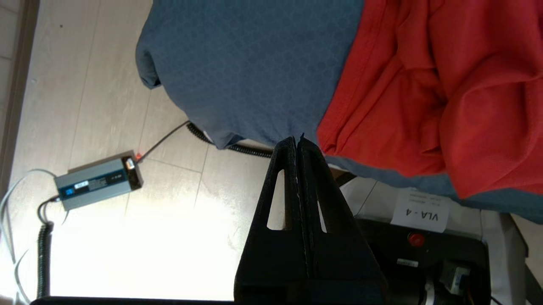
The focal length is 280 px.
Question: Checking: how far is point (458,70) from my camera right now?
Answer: About 156 mm

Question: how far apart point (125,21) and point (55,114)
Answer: About 344 mm

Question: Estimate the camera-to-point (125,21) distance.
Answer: About 736 mm

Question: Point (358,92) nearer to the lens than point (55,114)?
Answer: Yes

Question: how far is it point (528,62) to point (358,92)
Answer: About 90 mm

